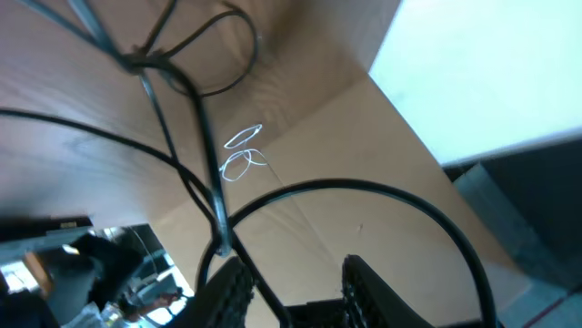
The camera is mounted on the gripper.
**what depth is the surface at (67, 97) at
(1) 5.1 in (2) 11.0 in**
(2)

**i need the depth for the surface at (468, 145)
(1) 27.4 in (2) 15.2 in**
(1)

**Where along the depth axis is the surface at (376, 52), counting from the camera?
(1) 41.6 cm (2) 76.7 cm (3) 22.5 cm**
(2)

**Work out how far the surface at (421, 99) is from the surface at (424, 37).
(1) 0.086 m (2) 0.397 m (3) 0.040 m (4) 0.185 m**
(4)

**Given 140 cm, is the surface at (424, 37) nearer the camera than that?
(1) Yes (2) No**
(1)

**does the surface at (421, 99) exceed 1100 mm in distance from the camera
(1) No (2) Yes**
(1)

